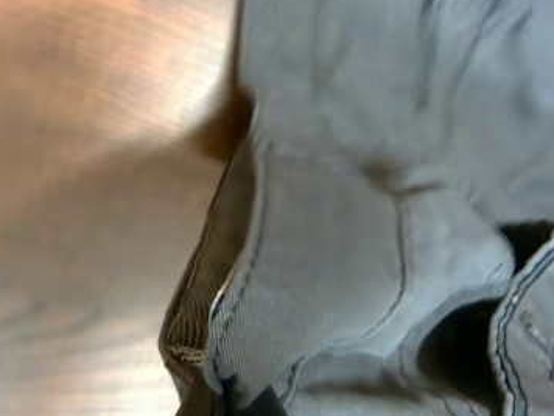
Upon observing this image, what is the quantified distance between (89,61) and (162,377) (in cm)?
17.2

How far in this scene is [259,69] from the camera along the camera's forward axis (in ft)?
0.85

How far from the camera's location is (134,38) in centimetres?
24.1

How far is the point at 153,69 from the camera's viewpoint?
246 mm

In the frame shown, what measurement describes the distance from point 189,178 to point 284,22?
0.09 m

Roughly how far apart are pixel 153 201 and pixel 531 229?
225 millimetres

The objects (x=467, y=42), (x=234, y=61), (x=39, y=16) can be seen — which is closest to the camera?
(x=39, y=16)

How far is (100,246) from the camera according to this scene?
0.25 m

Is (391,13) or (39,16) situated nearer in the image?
(39,16)

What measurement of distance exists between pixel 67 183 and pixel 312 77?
0.14 metres

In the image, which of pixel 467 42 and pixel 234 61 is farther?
pixel 467 42

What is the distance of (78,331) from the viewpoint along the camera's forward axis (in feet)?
0.85

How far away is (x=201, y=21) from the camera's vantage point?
24.8cm

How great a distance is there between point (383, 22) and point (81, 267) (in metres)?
0.20

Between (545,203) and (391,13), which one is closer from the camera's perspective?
(391,13)

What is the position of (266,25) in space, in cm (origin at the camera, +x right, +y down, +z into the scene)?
(-0.6, -9.2, 25.7)

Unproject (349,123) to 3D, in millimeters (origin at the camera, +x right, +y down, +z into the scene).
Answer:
(38, -45, 274)

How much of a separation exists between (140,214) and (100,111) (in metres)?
0.06

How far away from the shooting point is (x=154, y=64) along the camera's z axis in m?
0.24

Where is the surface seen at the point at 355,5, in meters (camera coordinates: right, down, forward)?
(0.040, -0.104, 0.267)

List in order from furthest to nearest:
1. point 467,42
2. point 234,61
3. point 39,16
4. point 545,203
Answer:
point 545,203
point 467,42
point 234,61
point 39,16

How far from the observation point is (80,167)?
244 millimetres

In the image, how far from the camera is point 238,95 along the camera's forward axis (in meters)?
0.26
